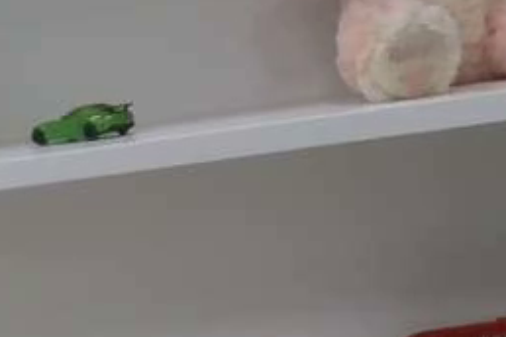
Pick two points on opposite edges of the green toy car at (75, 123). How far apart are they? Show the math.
Real size ≈ 7.5 cm
Opposite edges: (35, 129), (132, 117)
Apparent size = √((132 − 35)² + (129 − 117)²) = 98 px
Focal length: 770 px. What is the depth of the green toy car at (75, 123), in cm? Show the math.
Distance = focal length × real size ÷ apparent size = 770 × 7.5 ÷ 98 = 58.9 cm
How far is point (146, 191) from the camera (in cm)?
72.1
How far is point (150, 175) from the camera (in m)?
0.72
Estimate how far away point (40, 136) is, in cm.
56.6
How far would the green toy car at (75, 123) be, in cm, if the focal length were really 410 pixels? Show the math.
Distance = focal length × real size ÷ apparent size = 410 × 7.5 ÷ 98 = 31.4 cm
